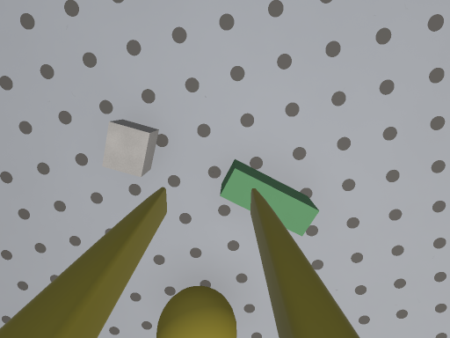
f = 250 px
From this vantage point, how far off is the ball @ (197, 315)? (in cm) Answer in JSON.
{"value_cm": 18.6}
From this vantage point, how far off is the block @ (274, 193)? (in cm) Answer in JSON.
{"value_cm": 17.9}
From this vantage point, how far off is pixel (440, 156)? (in cm) Answer in JSON.
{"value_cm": 19.7}
From this vantage point, how far off is pixel (402, 228)? (in cm) Answer in JSON.
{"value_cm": 21.4}
From this vantage point, how far off is pixel (398, 25)? (in cm) Answer in JSON.
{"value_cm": 17.4}
From this vantage point, how far off is pixel (433, 193)? (in cm) Answer in JSON.
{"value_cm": 20.5}
